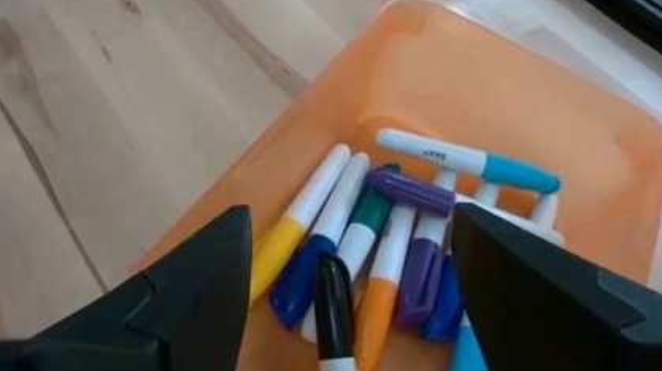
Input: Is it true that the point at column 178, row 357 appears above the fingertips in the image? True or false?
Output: false
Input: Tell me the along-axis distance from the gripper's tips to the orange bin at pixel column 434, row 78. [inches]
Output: 6.0 in
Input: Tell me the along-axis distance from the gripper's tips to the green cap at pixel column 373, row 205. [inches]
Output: 4.1 in
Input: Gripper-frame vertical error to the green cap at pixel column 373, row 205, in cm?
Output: down: 4.6 cm
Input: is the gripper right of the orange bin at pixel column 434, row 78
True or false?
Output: false
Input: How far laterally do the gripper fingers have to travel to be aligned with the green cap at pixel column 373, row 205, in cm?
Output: right: 1.4 cm
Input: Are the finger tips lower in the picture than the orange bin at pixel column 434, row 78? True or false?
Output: true
